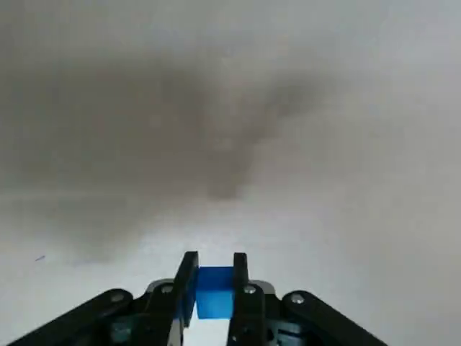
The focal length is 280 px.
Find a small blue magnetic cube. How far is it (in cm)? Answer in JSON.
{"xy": [215, 284], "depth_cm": 13.3}
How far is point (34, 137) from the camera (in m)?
0.181
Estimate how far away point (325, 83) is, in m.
0.162
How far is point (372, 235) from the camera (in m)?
0.198
